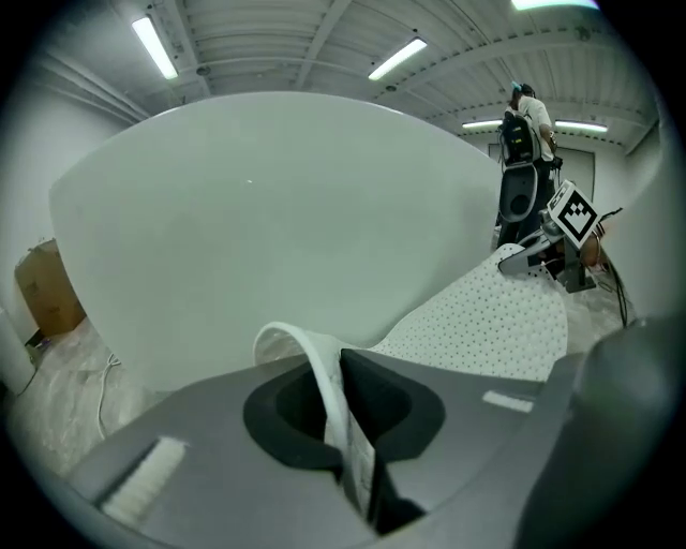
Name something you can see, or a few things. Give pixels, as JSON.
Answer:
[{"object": "tub wall", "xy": [279, 224]}, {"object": "mat", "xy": [493, 322]}]

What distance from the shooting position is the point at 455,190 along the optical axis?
401 mm
